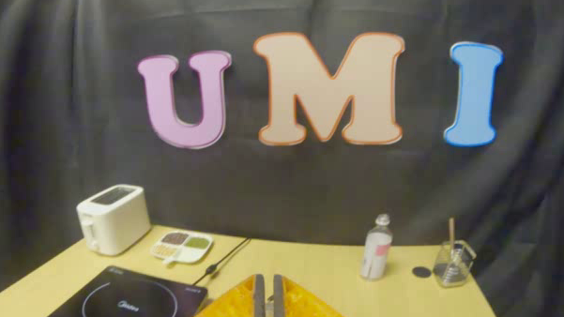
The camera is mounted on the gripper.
Between the surface at [307, 302] and the surface at [342, 180], which is further from where the shot was taken?
A) the surface at [342, 180]
B) the surface at [307, 302]
Answer:
A
Estimate, in the real 3D scene, the distance from the surface at [342, 180] to the surface at [447, 33].
A) 0.30 metres
B) 1.73 metres
C) 0.54 metres
D) 0.96 metres
Answer:
C
Estimate depth: the surface at [312, 255].
A) 0.79 metres
B) 0.49 metres
Answer:
A
Give an estimate of the distance between the surface at [494, 201] and the surface at [307, 302].
A) 0.24 metres
B) 0.57 metres
C) 0.37 metres
D) 0.88 metres
Answer:
D
Looking at this photo, what's the depth of the surface at [447, 33]?
A) 0.95 metres
B) 0.64 metres
Answer:
B
Depth to the surface at [494, 201], please.
A) 0.73 metres
B) 0.48 metres
Answer:
A
I'd like the distance from the camera to the surface at [190, 267].
A) 2.29 metres
B) 0.69 metres
C) 1.26 metres
D) 0.38 metres
Answer:
B
How far away does the surface at [221, 307] sit from the point where this was shot?
A) 0.17 metres
B) 0.10 metres
Answer:
B
